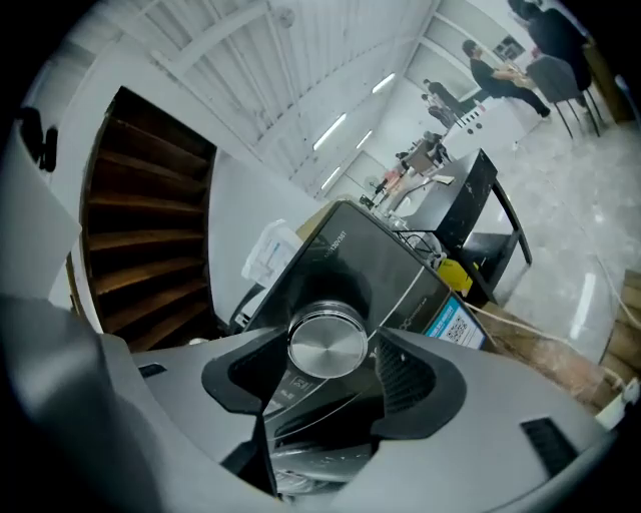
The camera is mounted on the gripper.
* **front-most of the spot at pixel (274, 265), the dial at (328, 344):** The dial at (328, 344).
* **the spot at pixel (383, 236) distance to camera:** 119 mm.
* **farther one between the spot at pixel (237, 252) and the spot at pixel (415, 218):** The spot at pixel (237, 252).
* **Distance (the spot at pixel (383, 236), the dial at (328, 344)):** 94 mm.
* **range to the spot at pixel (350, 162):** 5701 mm.
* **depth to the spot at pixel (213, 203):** 1430 mm.
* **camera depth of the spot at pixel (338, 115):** 3088 mm.
